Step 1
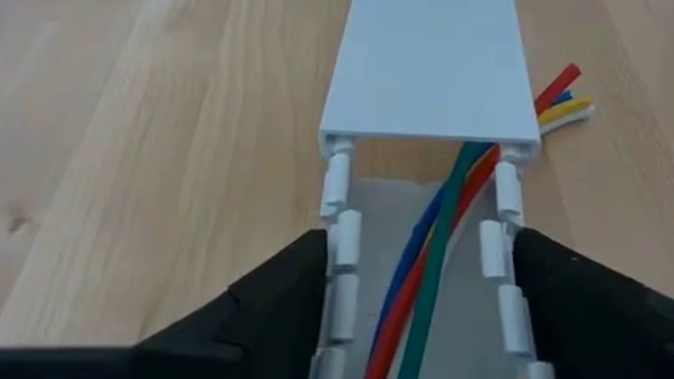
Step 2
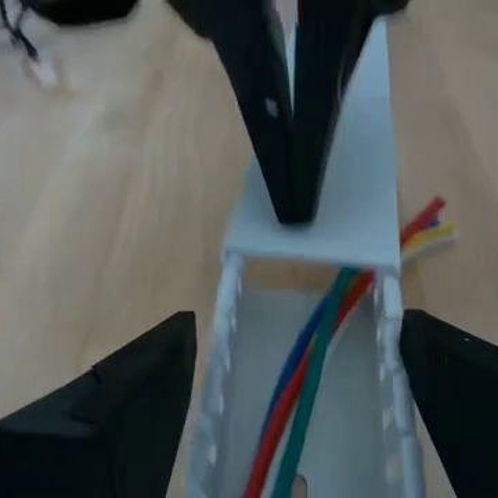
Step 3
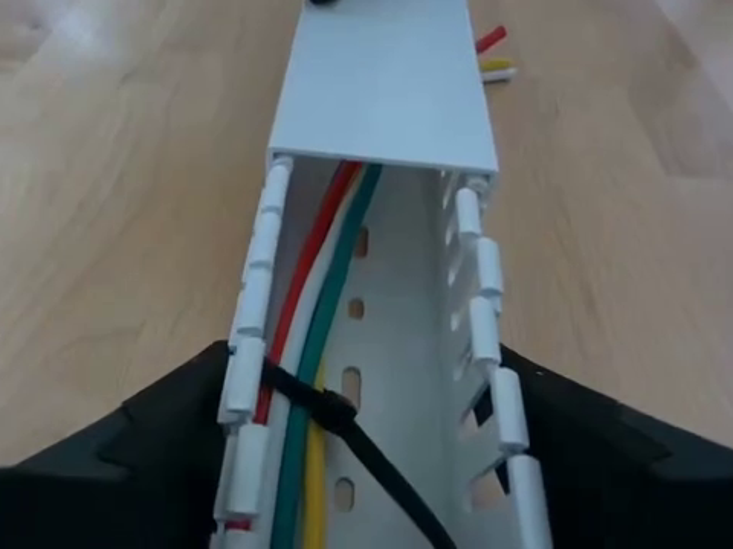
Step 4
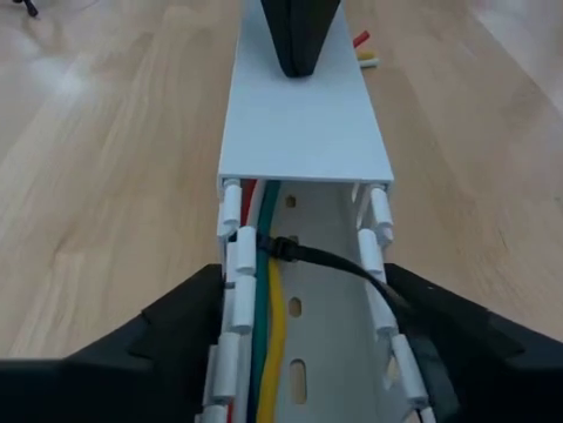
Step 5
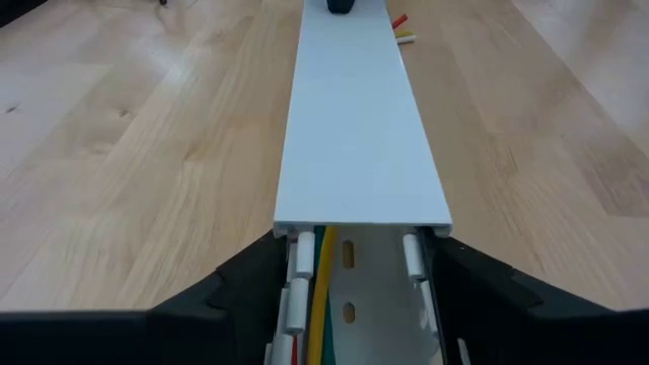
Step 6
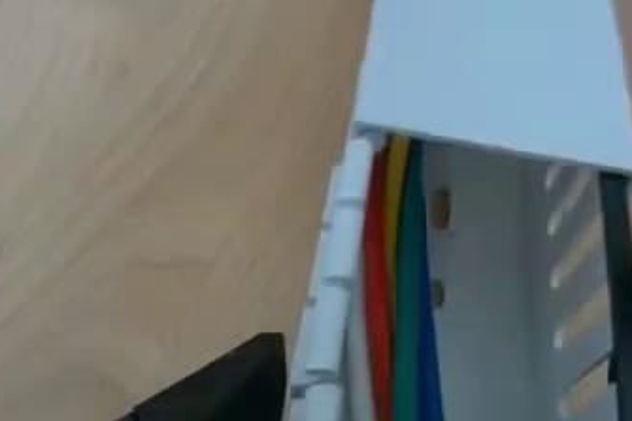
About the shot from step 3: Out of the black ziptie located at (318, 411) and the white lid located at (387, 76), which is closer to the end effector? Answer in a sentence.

Between the black ziptie located at (318, 411) and the white lid located at (387, 76), the end effector is closest to the black ziptie.

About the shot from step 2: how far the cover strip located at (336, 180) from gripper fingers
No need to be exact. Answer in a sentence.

The Euclidean distance from the gripper fingertips to the cover strip located at (336, 180) is 6 centimetres.

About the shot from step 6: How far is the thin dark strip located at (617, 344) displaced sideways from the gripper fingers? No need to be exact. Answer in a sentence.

Relative to the jaws, the side-to-side position of the thin dark strip located at (617, 344) is 2 centimetres to the right.

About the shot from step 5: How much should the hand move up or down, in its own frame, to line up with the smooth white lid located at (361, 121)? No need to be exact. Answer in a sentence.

In the tool frame, the smooth white lid located at (361, 121)'s up/down displacement from the approach line is 4 centimetres up.

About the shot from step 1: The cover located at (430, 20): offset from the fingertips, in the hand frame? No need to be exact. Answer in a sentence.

Relative to the jaws and in their own frame, the cover located at (430, 20) is 0 centimetres to the right, 5 centimetres up and 4 centimetres forward.

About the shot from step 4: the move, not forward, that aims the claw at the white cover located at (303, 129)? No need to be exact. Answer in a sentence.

You point straight at the white cover located at (303, 129) after moving 0 centimetres to the left and 4 centimetres up.

